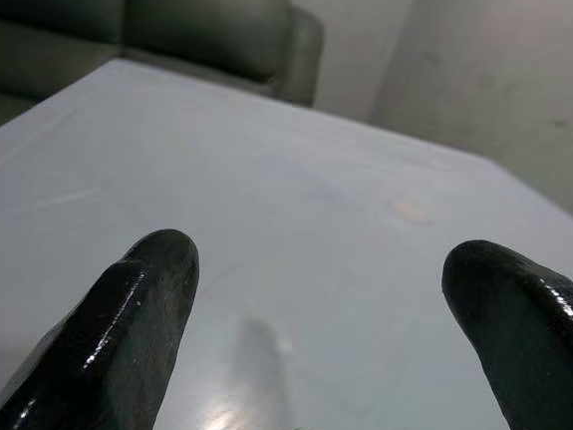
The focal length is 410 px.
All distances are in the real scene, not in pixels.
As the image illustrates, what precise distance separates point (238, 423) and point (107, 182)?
0.207 metres

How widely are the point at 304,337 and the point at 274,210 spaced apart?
0.483 feet

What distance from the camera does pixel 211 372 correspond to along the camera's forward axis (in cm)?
17.5

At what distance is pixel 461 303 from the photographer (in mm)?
94

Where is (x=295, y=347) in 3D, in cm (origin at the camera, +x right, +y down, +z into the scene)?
(0.5, 6.6, 20.4)

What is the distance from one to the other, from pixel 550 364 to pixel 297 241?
24.0 centimetres

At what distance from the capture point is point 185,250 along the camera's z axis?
0.095 metres

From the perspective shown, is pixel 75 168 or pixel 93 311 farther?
pixel 75 168

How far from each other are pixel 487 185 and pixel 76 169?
62.7 cm

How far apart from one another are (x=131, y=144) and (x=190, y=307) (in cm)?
31.4

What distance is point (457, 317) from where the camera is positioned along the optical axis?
0.097 metres

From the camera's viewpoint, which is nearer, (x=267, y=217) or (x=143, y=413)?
(x=143, y=413)

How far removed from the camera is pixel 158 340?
0.076 m

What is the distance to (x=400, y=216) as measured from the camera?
16.48 inches

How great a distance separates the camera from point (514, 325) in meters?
0.074

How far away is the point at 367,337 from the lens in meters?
0.227

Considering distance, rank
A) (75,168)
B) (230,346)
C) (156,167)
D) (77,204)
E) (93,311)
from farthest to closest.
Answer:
(156,167)
(75,168)
(77,204)
(230,346)
(93,311)

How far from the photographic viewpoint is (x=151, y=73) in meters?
0.675

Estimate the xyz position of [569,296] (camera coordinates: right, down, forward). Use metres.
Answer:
(0.048, 0.014, 0.068)

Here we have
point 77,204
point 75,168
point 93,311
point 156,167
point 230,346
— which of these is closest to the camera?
point 93,311

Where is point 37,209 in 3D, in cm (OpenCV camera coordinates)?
(-14.8, -0.4, 24.5)

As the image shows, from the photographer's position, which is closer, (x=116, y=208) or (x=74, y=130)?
(x=116, y=208)

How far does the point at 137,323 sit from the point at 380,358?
0.176 m
